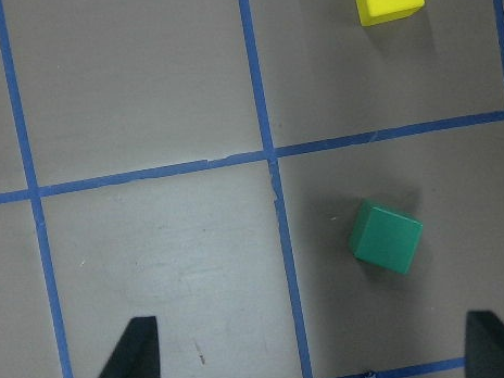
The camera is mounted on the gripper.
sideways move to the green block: 89mm to the right
